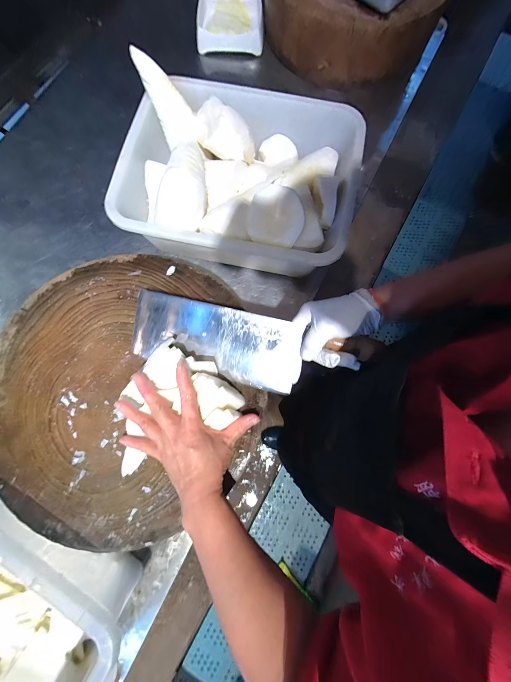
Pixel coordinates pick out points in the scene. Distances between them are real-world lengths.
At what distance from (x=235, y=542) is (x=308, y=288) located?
0.42m

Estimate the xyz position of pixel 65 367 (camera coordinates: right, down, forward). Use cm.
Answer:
(-27.7, 3.9, 37.7)

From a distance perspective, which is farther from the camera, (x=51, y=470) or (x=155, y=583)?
(x=155, y=583)

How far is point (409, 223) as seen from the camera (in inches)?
51.38

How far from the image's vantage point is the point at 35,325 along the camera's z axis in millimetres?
390

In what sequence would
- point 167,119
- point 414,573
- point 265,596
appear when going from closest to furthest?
point 414,573, point 265,596, point 167,119

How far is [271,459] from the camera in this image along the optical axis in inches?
45.76

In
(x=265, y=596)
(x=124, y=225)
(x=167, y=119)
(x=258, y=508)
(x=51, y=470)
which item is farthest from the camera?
(x=258, y=508)

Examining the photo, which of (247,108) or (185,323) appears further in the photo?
(247,108)

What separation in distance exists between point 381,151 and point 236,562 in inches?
30.55

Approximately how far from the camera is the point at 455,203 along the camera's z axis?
1.36 m

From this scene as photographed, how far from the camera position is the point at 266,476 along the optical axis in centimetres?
113.1

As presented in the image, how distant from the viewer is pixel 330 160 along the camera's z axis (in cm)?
46.8

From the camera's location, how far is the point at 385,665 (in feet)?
0.46

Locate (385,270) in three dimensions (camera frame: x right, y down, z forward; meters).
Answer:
(0.636, -0.343, 1.260)

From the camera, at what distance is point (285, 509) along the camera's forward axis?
1101mm

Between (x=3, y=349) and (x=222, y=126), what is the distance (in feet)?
1.60

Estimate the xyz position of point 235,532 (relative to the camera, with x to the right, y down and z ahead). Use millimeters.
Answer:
(-21, 202, 273)

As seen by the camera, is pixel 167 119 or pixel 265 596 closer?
pixel 265 596

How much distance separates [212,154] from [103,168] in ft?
0.91

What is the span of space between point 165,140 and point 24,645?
2.685 feet

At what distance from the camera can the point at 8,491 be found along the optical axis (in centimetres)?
34.3

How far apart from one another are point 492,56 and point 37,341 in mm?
2344
